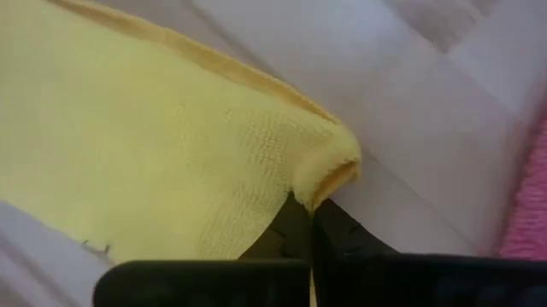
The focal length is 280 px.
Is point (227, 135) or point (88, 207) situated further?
point (88, 207)

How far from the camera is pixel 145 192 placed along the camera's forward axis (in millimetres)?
127

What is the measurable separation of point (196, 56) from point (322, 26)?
51 mm

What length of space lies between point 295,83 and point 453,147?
0.212 feet

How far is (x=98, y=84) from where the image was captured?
4.73 inches

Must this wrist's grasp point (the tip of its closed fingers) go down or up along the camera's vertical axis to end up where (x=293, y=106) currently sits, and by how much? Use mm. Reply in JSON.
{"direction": "up", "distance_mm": 38}

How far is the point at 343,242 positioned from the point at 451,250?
73mm

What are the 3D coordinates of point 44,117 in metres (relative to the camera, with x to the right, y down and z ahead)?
(-0.107, -0.018, 0.128)

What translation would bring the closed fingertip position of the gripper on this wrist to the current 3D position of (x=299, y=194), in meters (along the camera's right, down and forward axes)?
(-0.001, -0.004, -0.007)

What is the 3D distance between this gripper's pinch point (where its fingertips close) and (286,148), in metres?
0.022

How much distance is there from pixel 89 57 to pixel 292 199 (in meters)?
0.106

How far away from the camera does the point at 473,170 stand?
0.341 feet

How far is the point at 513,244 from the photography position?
0.102m

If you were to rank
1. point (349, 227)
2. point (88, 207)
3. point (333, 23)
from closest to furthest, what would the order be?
1. point (349, 227)
2. point (333, 23)
3. point (88, 207)

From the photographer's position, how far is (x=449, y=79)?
0.100 m

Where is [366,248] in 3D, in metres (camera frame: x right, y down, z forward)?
(0.021, 0.021, 0.062)

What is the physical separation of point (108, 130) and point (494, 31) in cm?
15.6

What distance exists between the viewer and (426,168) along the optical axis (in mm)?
107

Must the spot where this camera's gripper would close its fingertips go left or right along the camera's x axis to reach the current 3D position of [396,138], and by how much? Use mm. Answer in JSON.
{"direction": "right", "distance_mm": 36}

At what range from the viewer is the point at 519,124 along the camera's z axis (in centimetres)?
9.8

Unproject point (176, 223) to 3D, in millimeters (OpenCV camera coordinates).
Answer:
(-45, 31, 127)

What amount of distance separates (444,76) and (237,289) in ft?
0.338

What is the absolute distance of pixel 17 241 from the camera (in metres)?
0.153

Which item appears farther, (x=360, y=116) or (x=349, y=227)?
(x=360, y=116)

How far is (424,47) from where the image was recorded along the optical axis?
0.099 meters

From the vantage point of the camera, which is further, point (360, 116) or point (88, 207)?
point (88, 207)

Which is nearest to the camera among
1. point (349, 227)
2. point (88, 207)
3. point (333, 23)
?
point (349, 227)
